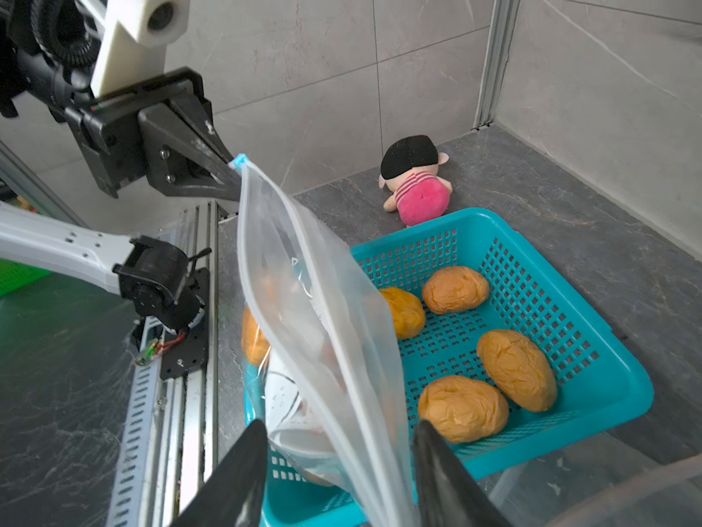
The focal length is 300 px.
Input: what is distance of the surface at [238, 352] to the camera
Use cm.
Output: Close to 44.9 cm.
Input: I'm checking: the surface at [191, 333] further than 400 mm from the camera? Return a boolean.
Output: True
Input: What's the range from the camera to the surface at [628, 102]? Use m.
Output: 0.475 m.
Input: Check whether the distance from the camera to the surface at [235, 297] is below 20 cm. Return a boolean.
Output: False
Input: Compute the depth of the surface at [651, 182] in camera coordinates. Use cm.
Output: Maybe 47.5 cm.
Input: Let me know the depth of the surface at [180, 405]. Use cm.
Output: Somewhere near 41.4 cm.
